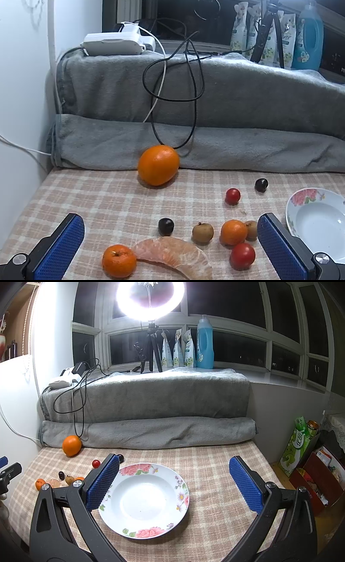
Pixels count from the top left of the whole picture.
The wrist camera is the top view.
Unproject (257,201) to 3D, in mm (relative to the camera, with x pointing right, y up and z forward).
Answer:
(149, -105, 323)

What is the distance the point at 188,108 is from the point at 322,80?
0.355 metres

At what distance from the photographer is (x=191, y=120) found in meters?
0.416

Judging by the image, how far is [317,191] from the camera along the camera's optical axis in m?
0.298

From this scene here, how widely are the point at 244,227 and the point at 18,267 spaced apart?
0.255 meters

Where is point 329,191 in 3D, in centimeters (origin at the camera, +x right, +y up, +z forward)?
(29.2, -9.1, 29.1)

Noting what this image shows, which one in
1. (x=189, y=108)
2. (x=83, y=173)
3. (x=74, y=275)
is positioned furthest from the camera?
(x=189, y=108)

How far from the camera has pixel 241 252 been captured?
21.3 cm

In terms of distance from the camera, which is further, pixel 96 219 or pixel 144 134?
pixel 144 134

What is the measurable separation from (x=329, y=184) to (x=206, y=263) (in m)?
0.353

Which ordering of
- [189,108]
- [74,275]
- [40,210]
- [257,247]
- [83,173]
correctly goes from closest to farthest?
[74,275] < [257,247] < [40,210] < [83,173] < [189,108]

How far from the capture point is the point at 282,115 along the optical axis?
0.401 metres

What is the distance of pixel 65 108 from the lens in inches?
15.58

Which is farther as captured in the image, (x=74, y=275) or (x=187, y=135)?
(x=187, y=135)

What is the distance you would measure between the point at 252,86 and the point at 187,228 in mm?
288

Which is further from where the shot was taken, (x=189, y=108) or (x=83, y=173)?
(x=189, y=108)

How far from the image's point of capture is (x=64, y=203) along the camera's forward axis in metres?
0.295

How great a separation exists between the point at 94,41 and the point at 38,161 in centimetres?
26.8

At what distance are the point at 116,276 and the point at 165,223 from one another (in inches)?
3.89

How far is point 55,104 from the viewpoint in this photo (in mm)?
403

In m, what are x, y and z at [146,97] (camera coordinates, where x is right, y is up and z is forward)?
(-0.051, 0.083, 0.397)

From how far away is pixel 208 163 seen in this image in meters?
0.390

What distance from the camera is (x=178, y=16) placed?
1.003 meters
